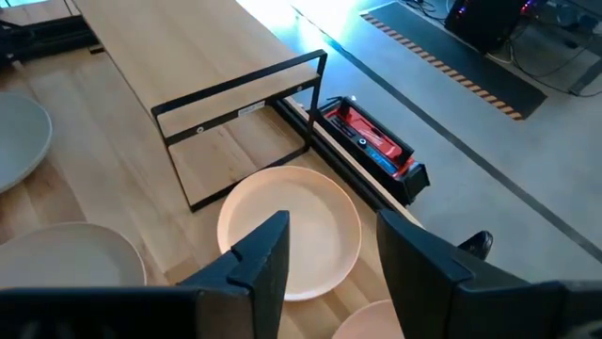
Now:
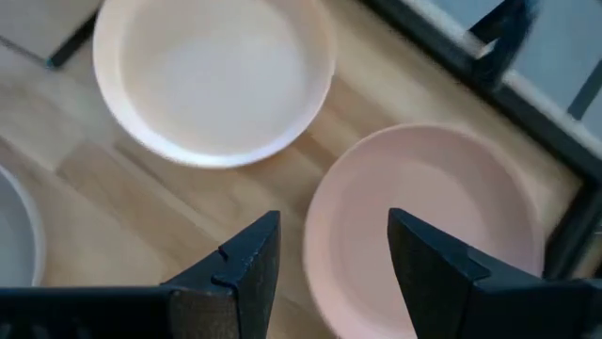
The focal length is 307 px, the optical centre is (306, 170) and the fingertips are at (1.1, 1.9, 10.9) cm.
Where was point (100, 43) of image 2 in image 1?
[226, 205]
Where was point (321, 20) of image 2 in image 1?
[356, 220]
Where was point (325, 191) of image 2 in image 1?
[340, 335]
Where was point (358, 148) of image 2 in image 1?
[368, 308]
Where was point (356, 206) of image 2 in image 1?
out of view
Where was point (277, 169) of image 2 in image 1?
[306, 312]
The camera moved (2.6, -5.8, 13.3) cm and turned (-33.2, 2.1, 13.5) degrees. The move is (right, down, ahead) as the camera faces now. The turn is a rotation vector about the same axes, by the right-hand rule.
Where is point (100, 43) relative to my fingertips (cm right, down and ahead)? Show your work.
In image 1: (226, 205)
Lens distortion: small
With the camera's turn undone = (226, 205) rotated by (33.2, -2.1, -13.5) degrees = (194, 40)
Shift in x = 194 - 100 = 94 px
Pixels from centre = 194 - 306 = -112 px
Depth = (focal length · move right - pixels from centre · move ahead) / shift = (307 · 2.6 - (-112) · 13.3) / 94 = (798.2 - (-1489.6)) / 94 = 2287.8 / 94 = 24.3 cm
Right of the camera ≈ -16.5 cm
Down from the camera ≈ -10.2 cm
From the fingertips = (right, down, depth) - fingertips = (-16.5, -10.2, 24.3) - (1.1, 1.9, 10.9) = (-17.6, -12.1, 13.4) cm
Between the fingers? no
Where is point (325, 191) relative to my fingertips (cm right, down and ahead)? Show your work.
In image 1: (340, 335)
Lens distortion: small
With the camera's turn undone = (340, 335) rotated by (33.2, -2.1, -13.5) degrees = (339, 135)
Shift in y = 135 - 191 = -56 px
Pixels from centre = 135 - 170 = -35 px
Depth = (focal length · move down - pixels from centre · move ahead) / shift = (307 · (-5.8) - (-35) · 13.3) / (-56) = (-1780.6 - (-465.5)) / (-56) = -1315.1 / (-56) = 23.5 cm
Right of the camera = (x - centre x) · depth / focal length = (325 - 306) · 23.5 / 307 = 1.5 cm
Down from the camera = (y - centre y) · depth / focal length = (191 - 170) · 23.5 / 307 = 1.6 cm
From the fingertips = (right, down, depth) - fingertips = (1.5, 1.6, 23.5) - (1.1, 1.9, 10.9) = (0.4, -0.3, 12.6) cm
Between the fingers? no
